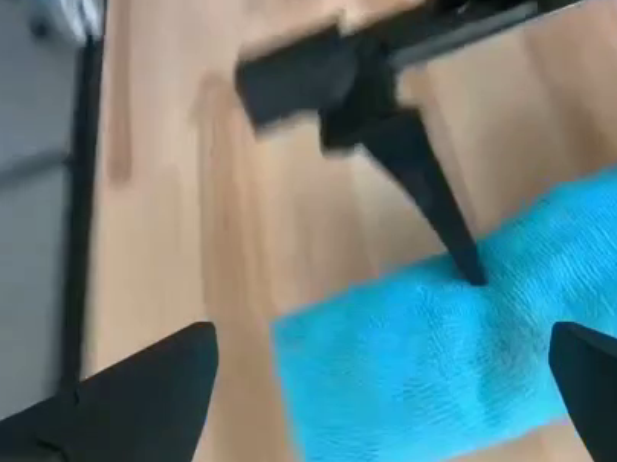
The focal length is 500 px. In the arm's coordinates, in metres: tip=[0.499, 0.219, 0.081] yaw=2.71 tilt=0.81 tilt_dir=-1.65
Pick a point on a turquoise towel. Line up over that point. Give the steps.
Turquoise towel: pixel (413, 359)
Going straight down, the gripper lands at: (449, 385)
Error right in the image ~ -0.012 m
Error up in the image ~ 0.009 m
Image right, in the arm's axes = (cos(yaw), sin(yaw)) = (cos(2.71), sin(2.71)) = (-0.908, 0.418)
Image up, in the arm's axes = (-sin(yaw), cos(yaw)) = (-0.418, -0.908)
Move = error right * image right + error up * image up = -0.012 * (-0.908, 0.418) + 0.009 * (-0.418, -0.908) = (0.007, -0.013) m
New position = tip + move = (0.499, 0.219) + (0.007, -0.013) = (0.506, 0.206) m
Length of the move = sqrt(0.007**2 + (-0.013)**2) = 0.015 m
Already lined up (within 0.02 m)? 0.015 < 0.02, so yes
